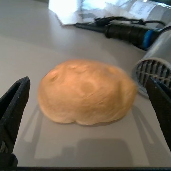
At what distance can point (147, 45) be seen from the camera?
32.1 cm

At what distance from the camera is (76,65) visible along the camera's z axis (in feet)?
0.50

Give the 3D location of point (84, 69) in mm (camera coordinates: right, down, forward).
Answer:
(-1, -16, 149)

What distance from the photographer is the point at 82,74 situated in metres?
0.15

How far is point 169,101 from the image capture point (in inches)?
4.01

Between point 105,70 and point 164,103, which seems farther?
point 105,70

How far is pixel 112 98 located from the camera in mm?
145

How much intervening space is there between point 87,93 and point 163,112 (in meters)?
0.06

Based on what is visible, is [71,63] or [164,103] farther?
[71,63]

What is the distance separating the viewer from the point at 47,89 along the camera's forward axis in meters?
0.15

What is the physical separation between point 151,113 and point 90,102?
106 mm

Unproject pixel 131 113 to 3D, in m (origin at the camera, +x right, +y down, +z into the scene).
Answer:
(0.059, 0.036, 0.204)

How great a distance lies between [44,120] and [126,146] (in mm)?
99

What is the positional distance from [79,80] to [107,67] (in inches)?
1.46

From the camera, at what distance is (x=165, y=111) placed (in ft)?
0.35

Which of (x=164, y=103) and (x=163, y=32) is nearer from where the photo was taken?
(x=164, y=103)

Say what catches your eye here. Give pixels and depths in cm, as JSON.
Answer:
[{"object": "lumpy tan potato", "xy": [87, 92], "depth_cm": 14.2}]

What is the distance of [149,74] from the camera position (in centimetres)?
20.4
